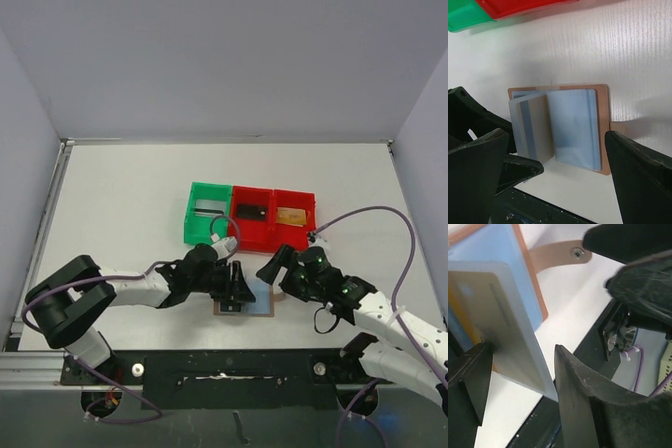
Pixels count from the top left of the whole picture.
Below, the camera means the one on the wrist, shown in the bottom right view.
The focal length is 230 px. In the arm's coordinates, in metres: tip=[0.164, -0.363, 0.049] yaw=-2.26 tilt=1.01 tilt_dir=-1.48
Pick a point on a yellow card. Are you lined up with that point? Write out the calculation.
Yellow card: pixel (489, 309)
Going straight down, the gripper lands at: (491, 336)
Offset right in the image ~ -0.018 m
Offset up in the image ~ 0.025 m
Image right, in the arm's axes = (cos(yaw), sin(yaw)) = (cos(-2.26), sin(-2.26)) = (-0.636, -0.772)
Image up, in the arm's axes = (-sin(yaw), cos(yaw)) = (0.772, -0.636)
Move = offset right * image right + offset up * image up = -0.018 * (-0.636, -0.772) + 0.025 * (0.772, -0.636) = (0.031, -0.002) m
Target = tip + move = (0.164, -0.363) + (0.031, -0.002) = (0.195, -0.365) m
Length of the move = sqrt(0.031**2 + (-0.002)**2) = 0.031 m
Lined up (within 0.02 m)? 0.031 >= 0.02, so no
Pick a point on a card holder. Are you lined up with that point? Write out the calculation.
Card holder: pixel (509, 242)
Going straight down, the gripper lands at: (491, 336)
Offset right in the image ~ 0.019 m
Offset up in the image ~ 0.066 m
Image right, in the arm's axes = (cos(yaw), sin(yaw)) = (cos(-2.26), sin(-2.26)) = (-0.636, -0.772)
Image up, in the arm's axes = (-sin(yaw), cos(yaw)) = (0.772, -0.636)
Move = offset right * image right + offset up * image up = 0.019 * (-0.636, -0.772) + 0.066 * (0.772, -0.636) = (0.039, -0.057) m
Target = tip + move = (0.164, -0.363) + (0.039, -0.057) = (0.203, -0.420) m
Length of the move = sqrt(0.039**2 + (-0.057)**2) = 0.069 m
Lined up (within 0.02 m)? 0.069 >= 0.02, so no
